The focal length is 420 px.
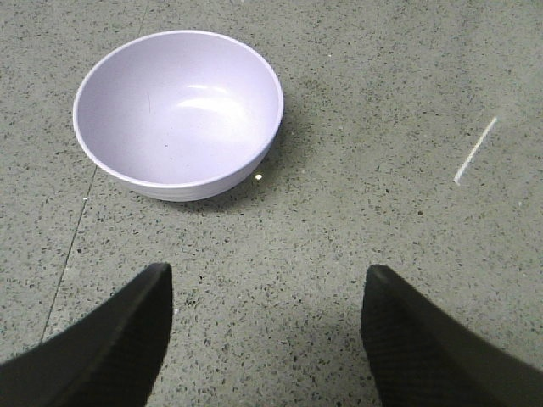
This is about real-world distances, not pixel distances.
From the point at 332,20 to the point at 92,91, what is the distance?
237mm

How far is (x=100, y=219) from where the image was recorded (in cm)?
29.1

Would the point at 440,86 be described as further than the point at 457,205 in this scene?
Yes

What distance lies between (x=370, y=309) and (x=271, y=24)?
34.6 cm

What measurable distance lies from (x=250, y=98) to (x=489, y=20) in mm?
267

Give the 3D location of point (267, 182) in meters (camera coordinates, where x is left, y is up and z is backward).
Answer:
(0.003, 0.005, -0.308)

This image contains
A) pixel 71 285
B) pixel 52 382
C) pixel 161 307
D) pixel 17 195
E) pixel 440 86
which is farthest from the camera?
pixel 440 86

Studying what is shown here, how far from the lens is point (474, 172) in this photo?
319 mm

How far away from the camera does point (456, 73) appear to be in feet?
1.224

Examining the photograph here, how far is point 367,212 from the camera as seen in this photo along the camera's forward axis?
298mm

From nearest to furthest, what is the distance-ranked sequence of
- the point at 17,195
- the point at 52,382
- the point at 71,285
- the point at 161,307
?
1. the point at 52,382
2. the point at 161,307
3. the point at 71,285
4. the point at 17,195

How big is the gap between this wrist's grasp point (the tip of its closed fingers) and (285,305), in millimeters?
149

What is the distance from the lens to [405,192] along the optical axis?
0.308m

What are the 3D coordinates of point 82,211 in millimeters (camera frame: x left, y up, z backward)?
(130, -15, -294)

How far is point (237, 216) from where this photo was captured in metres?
0.294

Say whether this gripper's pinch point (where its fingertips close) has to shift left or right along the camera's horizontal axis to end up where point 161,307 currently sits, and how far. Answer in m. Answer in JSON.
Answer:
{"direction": "left", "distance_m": 0.027}

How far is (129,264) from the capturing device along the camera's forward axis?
27.4 cm

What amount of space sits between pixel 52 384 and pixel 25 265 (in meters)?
0.247

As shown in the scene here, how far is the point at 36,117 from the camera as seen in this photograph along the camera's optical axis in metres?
0.336

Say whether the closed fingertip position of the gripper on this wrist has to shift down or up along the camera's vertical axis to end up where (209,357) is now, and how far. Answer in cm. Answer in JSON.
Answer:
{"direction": "down", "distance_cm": 6.8}

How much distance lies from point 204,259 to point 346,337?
102 mm

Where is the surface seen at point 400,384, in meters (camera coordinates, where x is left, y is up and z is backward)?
(-0.028, -0.043, -0.093)

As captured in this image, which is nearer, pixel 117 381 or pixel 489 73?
pixel 117 381

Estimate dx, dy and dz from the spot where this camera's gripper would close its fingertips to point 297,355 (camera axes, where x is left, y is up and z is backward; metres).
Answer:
(-0.015, -0.067, -0.128)

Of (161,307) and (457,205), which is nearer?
(161,307)

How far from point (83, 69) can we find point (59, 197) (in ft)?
0.416

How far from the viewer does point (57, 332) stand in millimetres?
252
